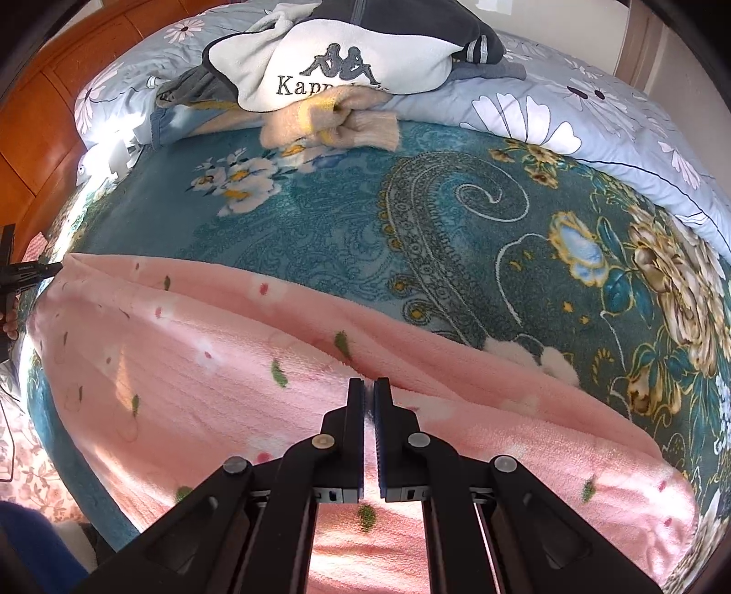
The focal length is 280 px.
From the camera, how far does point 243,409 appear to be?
157 millimetres

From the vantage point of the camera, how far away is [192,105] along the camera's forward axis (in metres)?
0.309

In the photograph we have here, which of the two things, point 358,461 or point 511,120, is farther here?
point 511,120

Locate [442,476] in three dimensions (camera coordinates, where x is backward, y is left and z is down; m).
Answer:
(-0.063, -0.020, 0.043)

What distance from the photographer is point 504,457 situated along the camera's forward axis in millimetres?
68

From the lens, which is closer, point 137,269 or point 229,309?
point 229,309

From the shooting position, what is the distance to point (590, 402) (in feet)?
0.451

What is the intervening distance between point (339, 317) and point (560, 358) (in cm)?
16.7

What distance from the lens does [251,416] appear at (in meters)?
0.155

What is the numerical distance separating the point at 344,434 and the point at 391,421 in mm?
17

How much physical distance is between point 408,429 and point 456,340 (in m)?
0.114

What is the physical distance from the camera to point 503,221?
0.226 m

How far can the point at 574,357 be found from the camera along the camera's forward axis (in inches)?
6.68

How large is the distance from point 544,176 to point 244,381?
0.360 m

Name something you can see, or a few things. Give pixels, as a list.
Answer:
- pale flowered quilt [594,105]

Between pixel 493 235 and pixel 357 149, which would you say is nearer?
pixel 493 235

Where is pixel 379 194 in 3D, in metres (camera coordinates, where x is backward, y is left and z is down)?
(-0.251, -0.015, -0.114)

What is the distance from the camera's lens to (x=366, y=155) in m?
0.279
